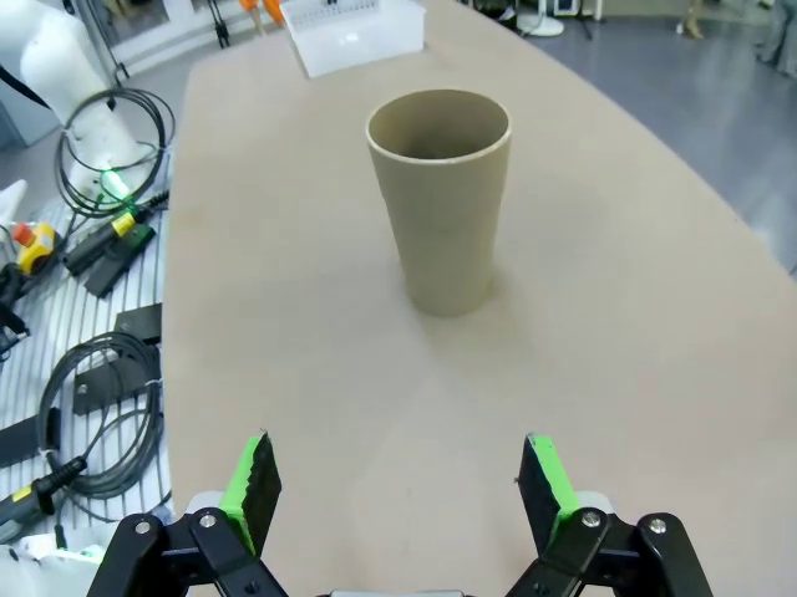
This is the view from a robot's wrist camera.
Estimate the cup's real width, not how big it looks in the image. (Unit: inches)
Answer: 3.0
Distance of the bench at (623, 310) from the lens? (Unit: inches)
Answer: 13.5
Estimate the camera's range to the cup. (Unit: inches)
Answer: 9.8
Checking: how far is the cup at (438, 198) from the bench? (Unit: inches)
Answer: 7.7
